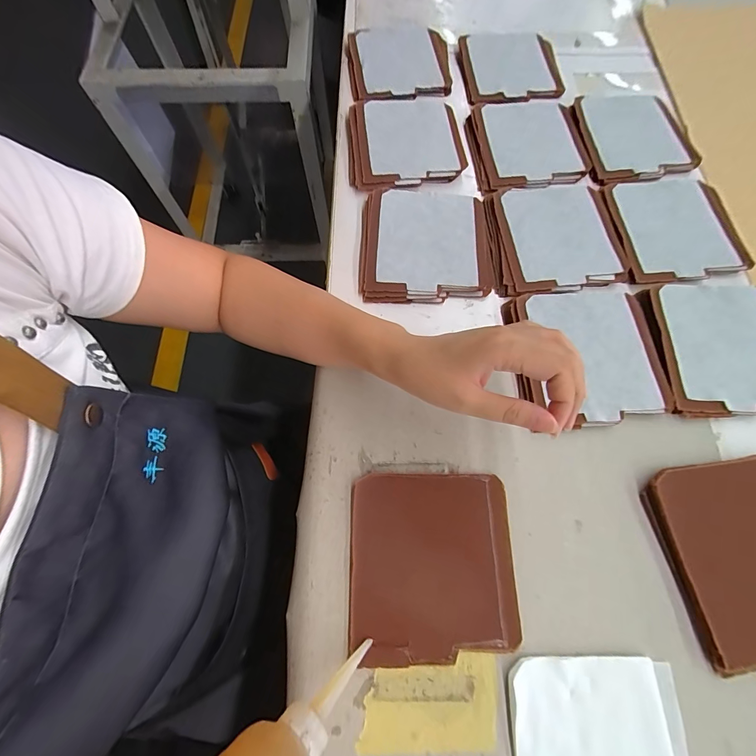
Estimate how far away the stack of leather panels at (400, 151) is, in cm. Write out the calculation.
Edges: (348, 146), (463, 146)
True size ≈ 14.1 cm
Size in pixels = 463 - 348 = 115 px
Focal length ≈ 350 px
Depth = focal length · true size / size in pixels = 350 · 14.1 / 115 = 42.9 cm
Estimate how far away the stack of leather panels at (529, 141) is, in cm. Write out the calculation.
Edges: (477, 147), (583, 147)
True size ≈ 13.5 cm
Size in pixels = 583 - 477 = 106 px
Depth = focal length · true size / size in pixels = 350 · 13.5 / 106 = 44.6 cm
